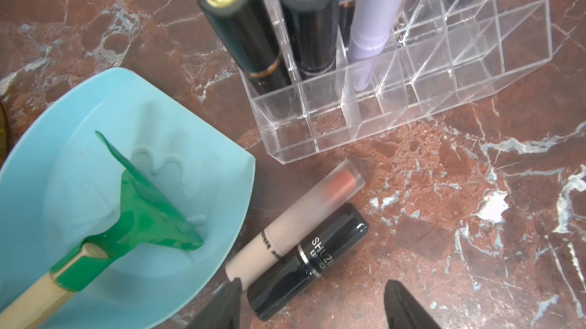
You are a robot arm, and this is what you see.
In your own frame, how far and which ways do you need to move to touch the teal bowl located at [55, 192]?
Left by 17.2 cm; up by 0.4 cm; forward by 6.6 cm
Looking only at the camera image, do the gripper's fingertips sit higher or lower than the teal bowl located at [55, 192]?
Lower
